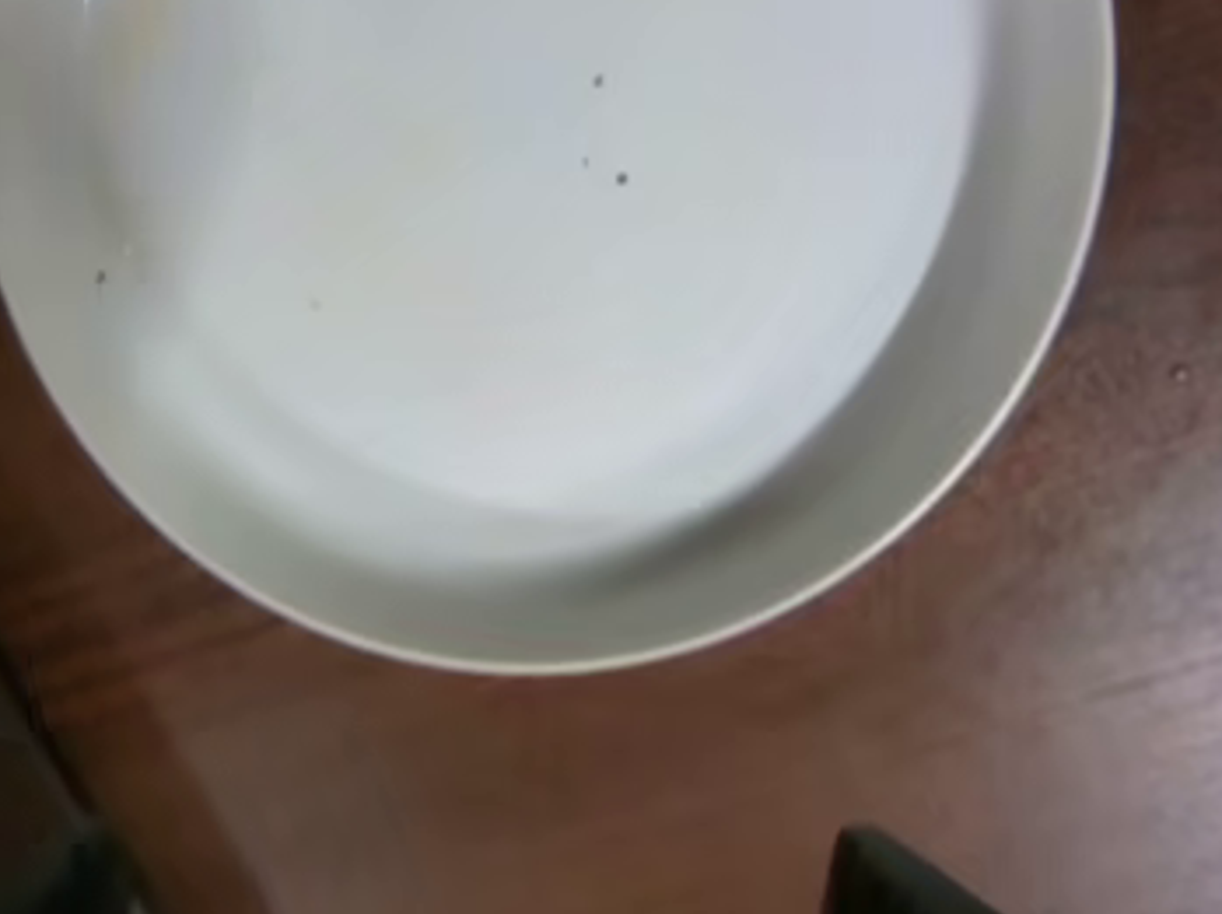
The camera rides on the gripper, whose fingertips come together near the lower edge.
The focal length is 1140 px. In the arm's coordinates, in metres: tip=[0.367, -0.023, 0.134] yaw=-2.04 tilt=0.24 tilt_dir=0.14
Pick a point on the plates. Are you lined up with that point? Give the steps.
Plates: at (530, 187)
Where the gripper would land: (566, 475)
Gap right in the picture ≈ -0.008 m
Gap up in the picture ≈ 0.056 m
Picture right, in the arm's axes = (cos(yaw), sin(yaw)) = (cos(-2.04), sin(-2.04)) = (-0.452, -0.892)
Picture up, in the arm's axes = (-sin(yaw), cos(yaw)) = (0.892, -0.452)
Move = gap right × picture right + gap up × picture up = -0.008 × (-0.452, -0.892) + 0.056 × (0.892, -0.452) = (0.054, -0.018) m
Goal = tip + move = (0.367, -0.023) + (0.054, -0.018) = (0.421, -0.041) m
Distance to move = √(0.054² + (-0.018)²) = 0.057 m
Lined up (within 0.02 m)? 0.057 ≥ 0.02, so no
